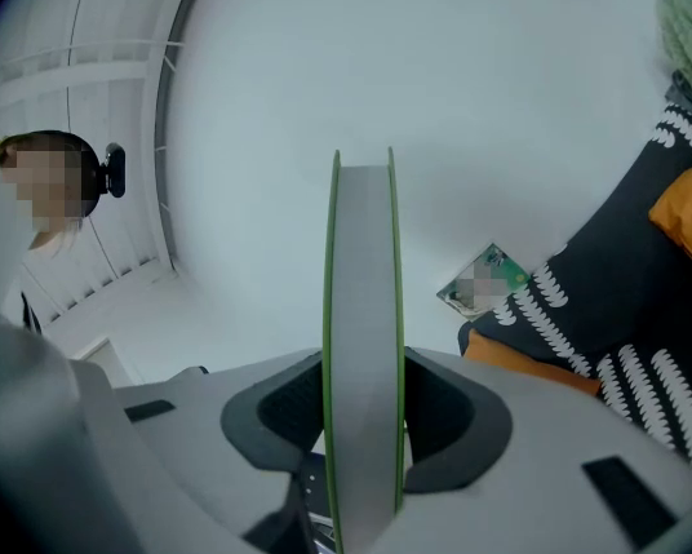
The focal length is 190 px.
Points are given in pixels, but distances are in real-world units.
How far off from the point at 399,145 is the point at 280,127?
0.40m

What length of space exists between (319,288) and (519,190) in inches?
28.45

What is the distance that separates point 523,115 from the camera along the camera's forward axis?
8.49 inches

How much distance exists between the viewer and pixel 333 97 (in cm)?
39.1

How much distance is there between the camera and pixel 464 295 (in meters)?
0.47

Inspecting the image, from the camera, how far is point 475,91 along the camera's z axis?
24.0 centimetres

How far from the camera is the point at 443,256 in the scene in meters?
0.47

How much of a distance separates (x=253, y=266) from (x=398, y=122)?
0.92 m

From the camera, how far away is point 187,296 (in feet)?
6.38

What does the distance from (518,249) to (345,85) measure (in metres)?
0.59

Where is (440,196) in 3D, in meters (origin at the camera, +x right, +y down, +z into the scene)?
(0.220, -0.185, 0.398)

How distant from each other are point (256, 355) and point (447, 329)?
1814 mm

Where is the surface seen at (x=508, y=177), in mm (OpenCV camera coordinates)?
(340, -205, 298)

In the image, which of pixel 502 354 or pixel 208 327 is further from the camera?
pixel 208 327

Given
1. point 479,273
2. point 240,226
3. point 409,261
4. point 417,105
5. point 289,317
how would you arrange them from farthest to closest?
point 289,317, point 240,226, point 409,261, point 479,273, point 417,105

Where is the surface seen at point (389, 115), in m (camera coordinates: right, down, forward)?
(0.094, -0.374, 0.358)

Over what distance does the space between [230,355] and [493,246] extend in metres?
2.22

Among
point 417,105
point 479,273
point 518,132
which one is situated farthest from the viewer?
point 479,273

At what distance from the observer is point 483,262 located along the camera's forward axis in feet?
1.33

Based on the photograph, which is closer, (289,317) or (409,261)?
(409,261)

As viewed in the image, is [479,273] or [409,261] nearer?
[479,273]

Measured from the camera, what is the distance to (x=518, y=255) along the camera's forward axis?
0.36m

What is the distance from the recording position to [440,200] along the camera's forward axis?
0.40m
